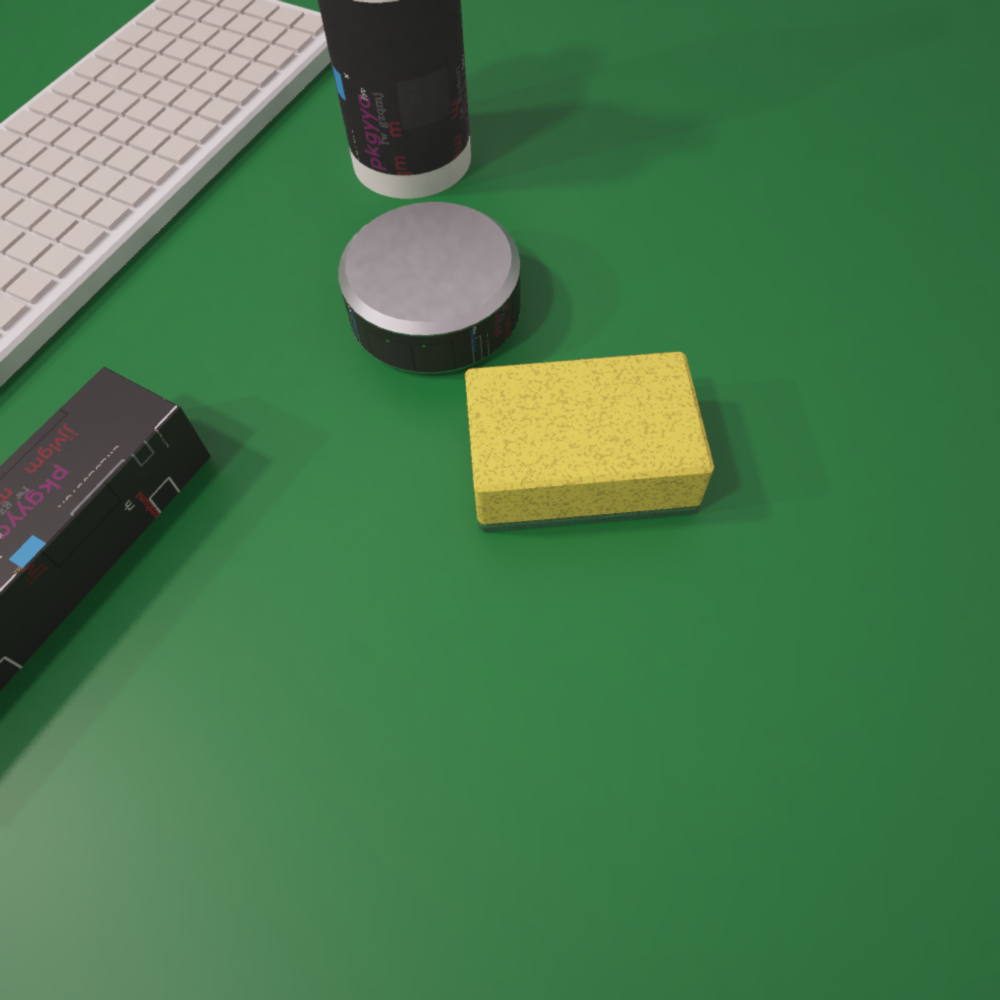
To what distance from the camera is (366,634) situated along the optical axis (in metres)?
0.322

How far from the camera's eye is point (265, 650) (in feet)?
1.050

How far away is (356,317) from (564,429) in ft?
0.380

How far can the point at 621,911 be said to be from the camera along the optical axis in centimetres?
27.1

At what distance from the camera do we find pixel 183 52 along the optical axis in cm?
49.4

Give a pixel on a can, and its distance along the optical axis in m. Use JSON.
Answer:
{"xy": [431, 287], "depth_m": 0.367}

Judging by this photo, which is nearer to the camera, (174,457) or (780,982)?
(780,982)

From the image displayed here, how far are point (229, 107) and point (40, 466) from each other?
0.849 feet

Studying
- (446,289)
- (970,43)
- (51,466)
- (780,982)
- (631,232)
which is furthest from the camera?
(970,43)

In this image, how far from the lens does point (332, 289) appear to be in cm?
41.6

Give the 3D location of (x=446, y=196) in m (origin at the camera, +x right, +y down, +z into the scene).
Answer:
(-0.030, -0.167, 0.448)

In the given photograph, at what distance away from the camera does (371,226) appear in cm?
38.8

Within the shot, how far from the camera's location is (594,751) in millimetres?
297

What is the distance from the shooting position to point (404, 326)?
1.175 ft

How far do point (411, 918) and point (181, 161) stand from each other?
0.397m

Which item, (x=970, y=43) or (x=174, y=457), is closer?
(x=174, y=457)

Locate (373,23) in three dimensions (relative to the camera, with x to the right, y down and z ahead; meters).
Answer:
(-0.057, -0.214, 0.365)

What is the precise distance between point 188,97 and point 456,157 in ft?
0.547
